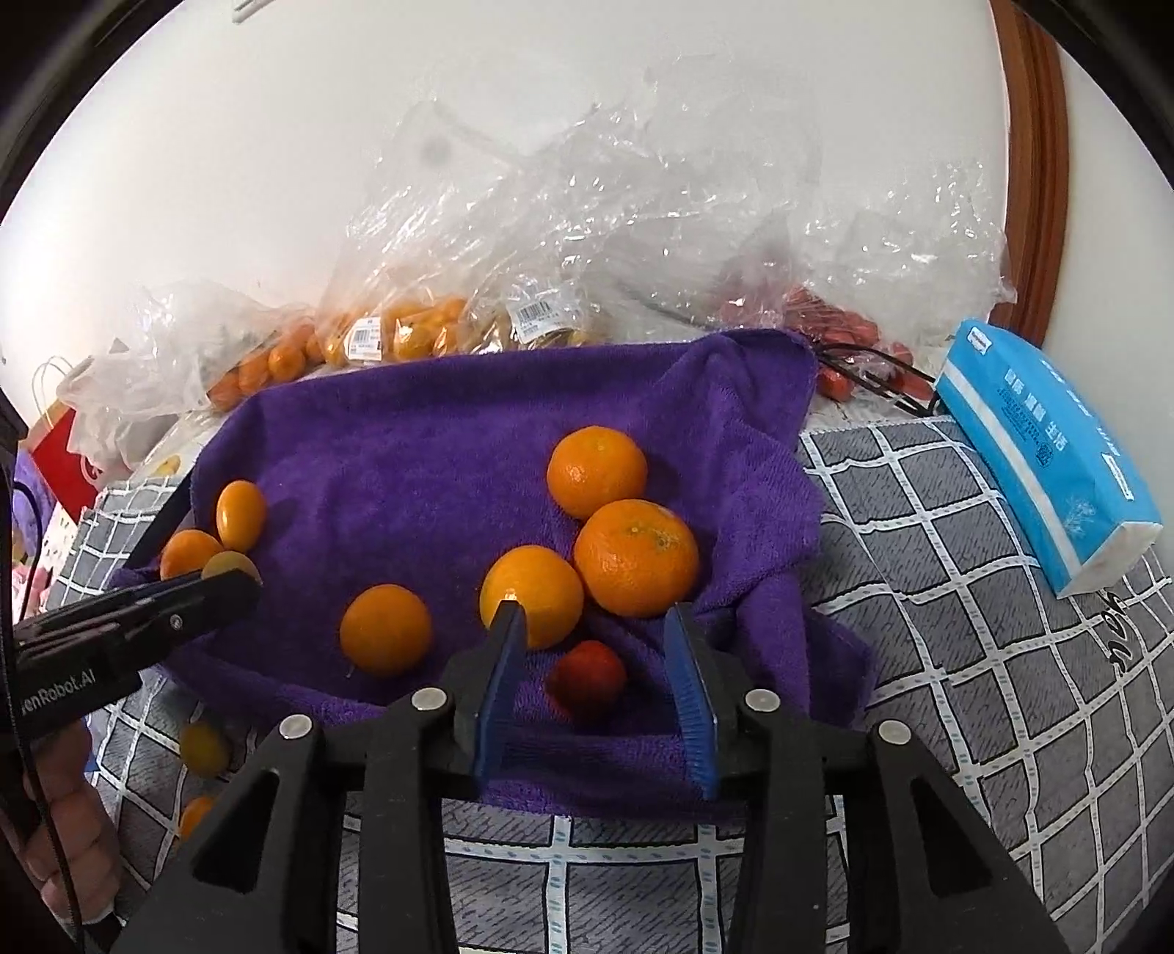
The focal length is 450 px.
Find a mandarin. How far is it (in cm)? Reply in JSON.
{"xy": [596, 470], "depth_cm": 17.3}
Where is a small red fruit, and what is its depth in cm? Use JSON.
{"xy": [589, 679], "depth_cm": 12.1}
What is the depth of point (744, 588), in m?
0.132
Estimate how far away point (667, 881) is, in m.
0.091
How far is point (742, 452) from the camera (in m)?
0.164
